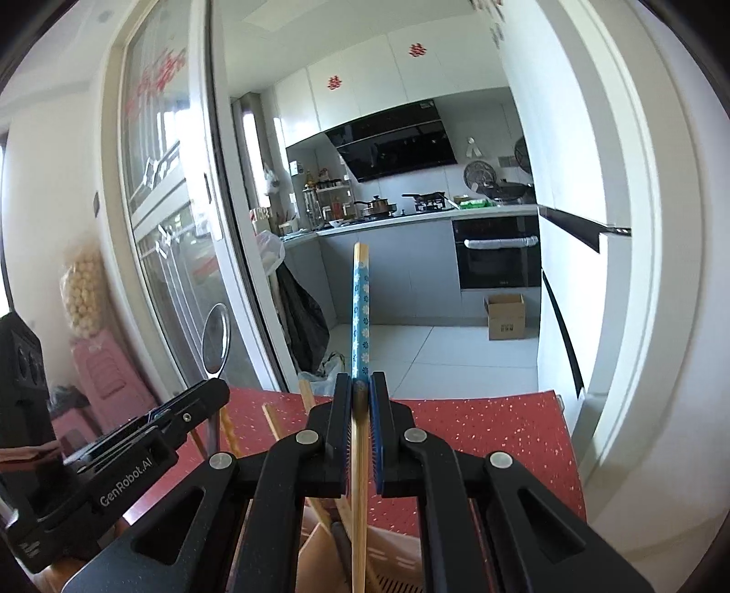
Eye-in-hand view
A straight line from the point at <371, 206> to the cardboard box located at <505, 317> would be 1.294 m long.
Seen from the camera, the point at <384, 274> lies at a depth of 2.017 m.
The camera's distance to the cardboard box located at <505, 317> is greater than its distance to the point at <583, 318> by 1.111 m.
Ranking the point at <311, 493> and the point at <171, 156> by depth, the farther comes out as the point at <171, 156>.
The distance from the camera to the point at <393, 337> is 1.971 m.
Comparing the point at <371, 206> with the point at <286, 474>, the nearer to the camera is the point at <286, 474>.
